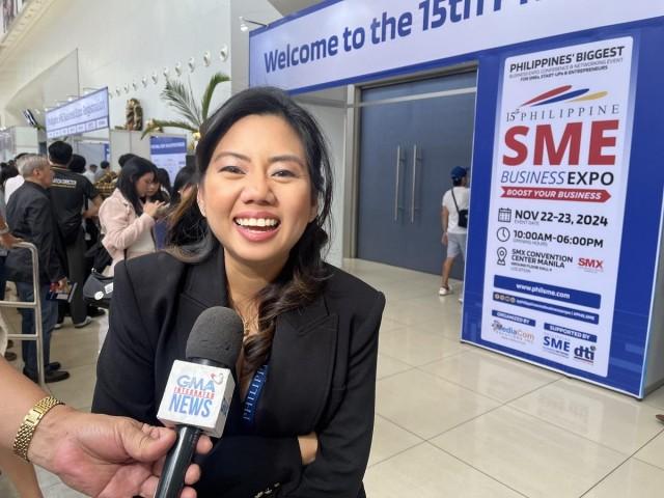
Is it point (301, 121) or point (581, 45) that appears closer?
point (301, 121)

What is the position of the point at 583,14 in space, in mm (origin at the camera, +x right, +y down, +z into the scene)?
(1513, -1413, 2873)

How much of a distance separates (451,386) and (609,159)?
1734 mm

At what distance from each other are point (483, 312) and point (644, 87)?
6.06ft

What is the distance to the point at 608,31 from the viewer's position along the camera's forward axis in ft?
9.29

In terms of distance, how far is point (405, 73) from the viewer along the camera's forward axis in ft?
13.1

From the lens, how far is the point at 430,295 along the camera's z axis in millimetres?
5680

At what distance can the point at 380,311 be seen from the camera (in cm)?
111

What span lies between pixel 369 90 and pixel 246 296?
7.08 m

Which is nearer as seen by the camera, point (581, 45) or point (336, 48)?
point (581, 45)

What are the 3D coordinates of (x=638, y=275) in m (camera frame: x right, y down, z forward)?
(1.84, 0.16, 2.87)

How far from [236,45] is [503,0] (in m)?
4.83

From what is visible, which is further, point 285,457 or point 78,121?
point 78,121

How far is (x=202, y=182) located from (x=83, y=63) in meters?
15.2

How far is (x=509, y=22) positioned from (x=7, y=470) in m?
3.61

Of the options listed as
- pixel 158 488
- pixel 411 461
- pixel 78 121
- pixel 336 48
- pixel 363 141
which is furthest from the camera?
pixel 78 121

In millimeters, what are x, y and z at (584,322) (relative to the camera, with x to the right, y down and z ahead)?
(1655, 479, 3131)

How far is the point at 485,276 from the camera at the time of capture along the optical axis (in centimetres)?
371

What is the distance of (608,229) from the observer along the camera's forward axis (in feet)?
9.76

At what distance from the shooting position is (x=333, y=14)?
14.8 ft

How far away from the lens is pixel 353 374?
106 cm

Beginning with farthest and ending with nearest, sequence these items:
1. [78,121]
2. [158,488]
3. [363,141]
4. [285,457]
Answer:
1. [78,121]
2. [363,141]
3. [285,457]
4. [158,488]

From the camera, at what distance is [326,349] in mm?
1021
